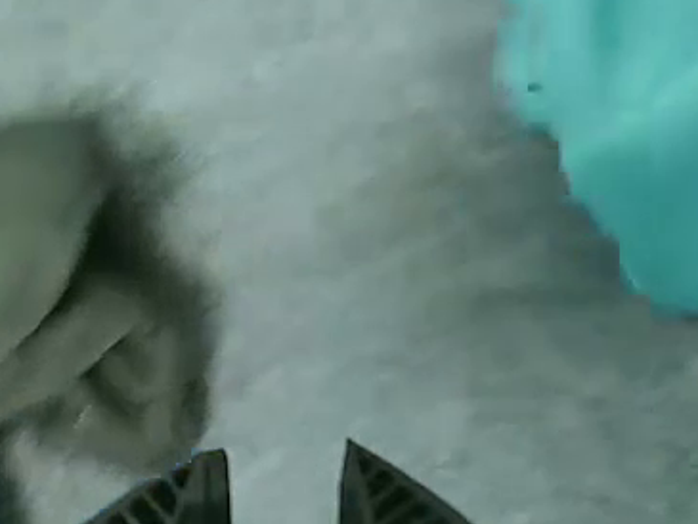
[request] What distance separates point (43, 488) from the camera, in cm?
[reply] 26.5 cm
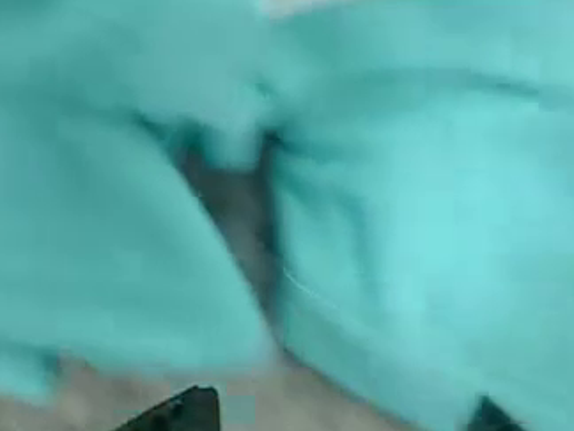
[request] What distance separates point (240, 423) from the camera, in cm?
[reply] 17.3 cm
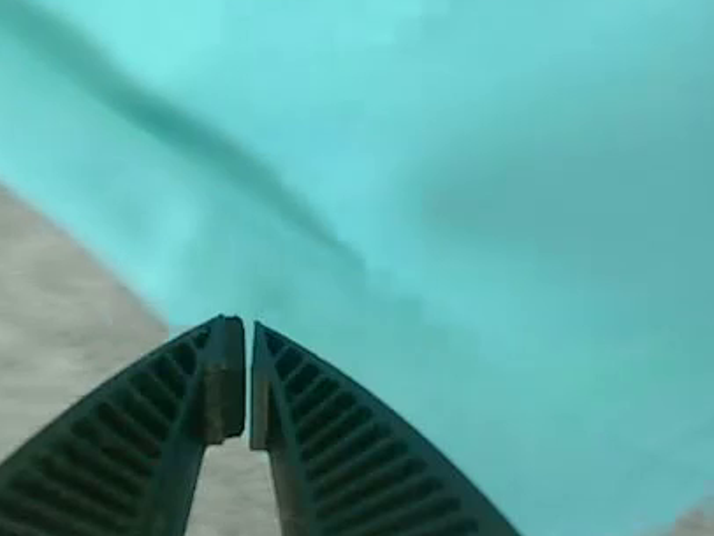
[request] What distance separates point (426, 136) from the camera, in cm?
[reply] 16.4 cm
